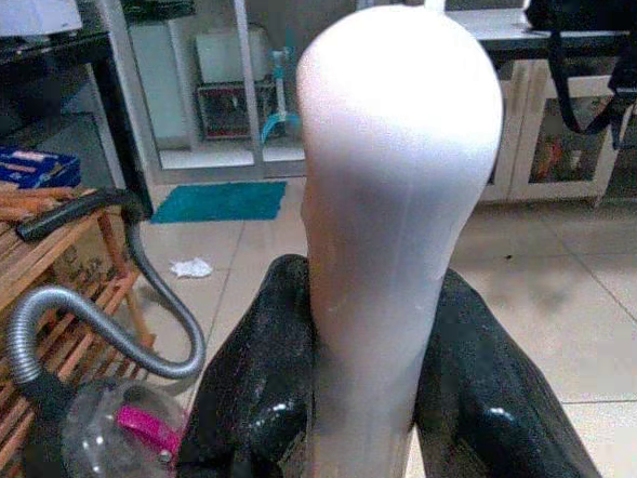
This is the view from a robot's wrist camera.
distance camera the surface at <129, 454>
Give it in inches. No need to be exact. Leave out the unit.
Answer: 24
How much further away from here is the surface at <108, 93> than the surface at <453, 297>? Give it in inches. No need to be exact. Leave out the unit.
Answer: 50
Compute the depth of the surface at <131, 159> in camera coordinates. Give it in inches. No need to be exact. Leave out the unit.
Answer: 57
So how far away from us is the surface at <16, 289> in this picture? Give it in inches. No need to be exact. Leave out the unit.
Answer: 23
Is the surface at <87, 317> more remote from the camera than the surface at <430, 330>? Write 1 for yes and 0 for no.
Answer: 1
What's the straight distance from the surface at <131, 159> over to the surface at <129, 454>? Give it in inches. No need to be exact. Leave out the unit.
Answer: 42
